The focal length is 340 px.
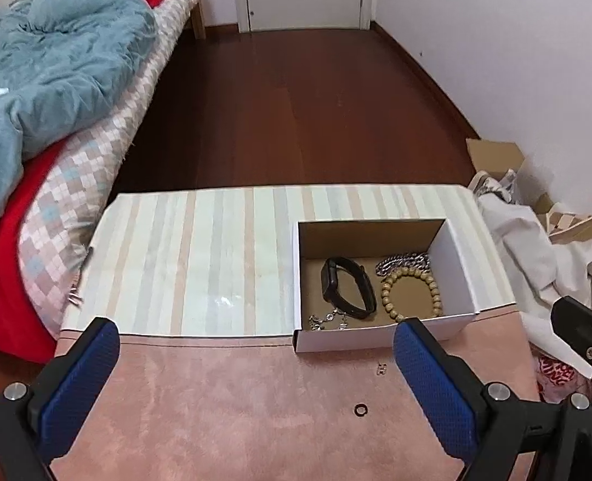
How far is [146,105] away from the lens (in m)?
0.731

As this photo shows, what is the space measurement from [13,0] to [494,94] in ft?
9.552

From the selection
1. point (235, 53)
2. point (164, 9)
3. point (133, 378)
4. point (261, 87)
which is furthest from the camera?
point (235, 53)

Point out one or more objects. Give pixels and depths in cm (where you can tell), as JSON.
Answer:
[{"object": "open white cardboard box", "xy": [456, 260], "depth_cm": 33.7}, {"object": "teal duvet", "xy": [4, 89]}, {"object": "black watch", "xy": [348, 288], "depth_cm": 38.7}, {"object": "silver chain", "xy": [403, 262]}, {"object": "wooden bead bracelet", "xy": [410, 290]}, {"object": "pink mat", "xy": [252, 425], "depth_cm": 29.4}]

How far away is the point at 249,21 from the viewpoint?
1952 mm

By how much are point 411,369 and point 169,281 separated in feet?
1.126

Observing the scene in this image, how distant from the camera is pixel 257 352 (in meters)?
0.341

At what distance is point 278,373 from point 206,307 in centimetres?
11.2

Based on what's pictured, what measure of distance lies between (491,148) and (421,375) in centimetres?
106.2

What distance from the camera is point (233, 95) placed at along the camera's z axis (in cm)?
145.0

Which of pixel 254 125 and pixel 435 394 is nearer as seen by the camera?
pixel 435 394

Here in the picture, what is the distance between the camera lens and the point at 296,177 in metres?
1.133

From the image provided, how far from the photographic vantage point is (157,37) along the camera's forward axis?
871 mm

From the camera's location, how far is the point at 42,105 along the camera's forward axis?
0.402m

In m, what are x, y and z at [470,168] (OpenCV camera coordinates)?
(0.719, -0.280, 1.217)

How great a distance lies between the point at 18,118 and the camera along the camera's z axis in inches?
14.15

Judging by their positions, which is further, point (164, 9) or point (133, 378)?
point (164, 9)

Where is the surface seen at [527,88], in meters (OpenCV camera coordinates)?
(0.786, -0.476, 0.834)
